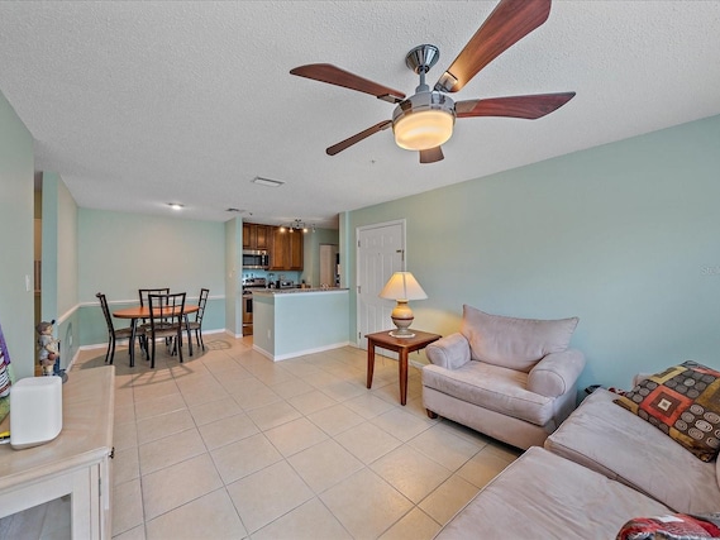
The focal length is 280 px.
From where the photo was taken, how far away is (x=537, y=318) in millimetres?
2906

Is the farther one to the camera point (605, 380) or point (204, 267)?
point (204, 267)

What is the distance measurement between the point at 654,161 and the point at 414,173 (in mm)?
1867

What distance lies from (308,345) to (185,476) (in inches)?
106

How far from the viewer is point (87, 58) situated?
4.30ft

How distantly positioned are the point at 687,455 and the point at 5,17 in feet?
11.8

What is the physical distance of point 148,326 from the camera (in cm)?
392

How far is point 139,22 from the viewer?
1132mm

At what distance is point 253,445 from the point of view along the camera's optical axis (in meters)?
2.11

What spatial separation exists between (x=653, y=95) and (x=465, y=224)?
1773 mm

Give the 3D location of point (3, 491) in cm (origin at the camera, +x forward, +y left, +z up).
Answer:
(80, 110, -68)

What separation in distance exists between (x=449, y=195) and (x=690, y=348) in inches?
94.4

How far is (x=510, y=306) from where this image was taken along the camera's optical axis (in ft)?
10.1

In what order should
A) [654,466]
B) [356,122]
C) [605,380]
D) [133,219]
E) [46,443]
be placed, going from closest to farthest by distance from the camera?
[46,443]
[654,466]
[356,122]
[605,380]
[133,219]

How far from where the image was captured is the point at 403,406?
278 cm

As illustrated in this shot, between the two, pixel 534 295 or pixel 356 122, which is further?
pixel 534 295

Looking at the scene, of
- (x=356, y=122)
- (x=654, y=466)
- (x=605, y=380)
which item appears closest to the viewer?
(x=654, y=466)

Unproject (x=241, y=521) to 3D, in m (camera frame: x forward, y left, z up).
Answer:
(1.47, 0.64, -1.34)

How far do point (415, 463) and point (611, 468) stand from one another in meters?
1.08

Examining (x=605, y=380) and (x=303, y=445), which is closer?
(x=303, y=445)

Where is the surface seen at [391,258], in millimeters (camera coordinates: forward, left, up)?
(4270, -443, 171)

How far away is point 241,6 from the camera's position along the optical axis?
1.09 meters

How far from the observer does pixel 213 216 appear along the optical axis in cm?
528
